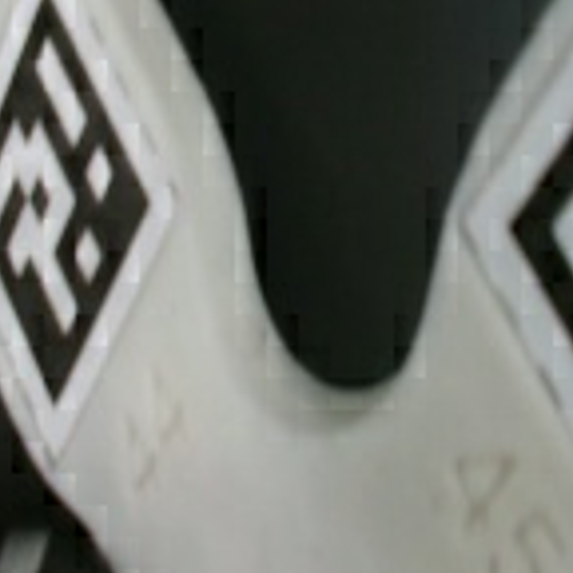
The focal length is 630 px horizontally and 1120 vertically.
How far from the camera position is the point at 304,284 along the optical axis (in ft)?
0.376

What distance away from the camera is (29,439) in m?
0.113

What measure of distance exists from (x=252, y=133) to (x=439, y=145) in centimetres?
3.5

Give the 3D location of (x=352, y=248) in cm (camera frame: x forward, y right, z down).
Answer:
(11.5, 1.2, -0.4)

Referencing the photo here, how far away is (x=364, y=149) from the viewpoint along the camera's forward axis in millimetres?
117

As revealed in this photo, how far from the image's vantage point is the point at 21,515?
0.111 metres

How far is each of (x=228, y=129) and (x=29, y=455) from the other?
0.049m

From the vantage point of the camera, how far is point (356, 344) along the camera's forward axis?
114mm

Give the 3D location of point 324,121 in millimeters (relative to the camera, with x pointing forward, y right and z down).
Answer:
(118, 7, -18)

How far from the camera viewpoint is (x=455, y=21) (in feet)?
0.377

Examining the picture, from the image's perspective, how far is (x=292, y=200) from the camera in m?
0.116

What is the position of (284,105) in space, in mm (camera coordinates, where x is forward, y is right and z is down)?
(119, 0, -19)

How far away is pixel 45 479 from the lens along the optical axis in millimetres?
112

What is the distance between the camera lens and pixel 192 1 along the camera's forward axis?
120mm
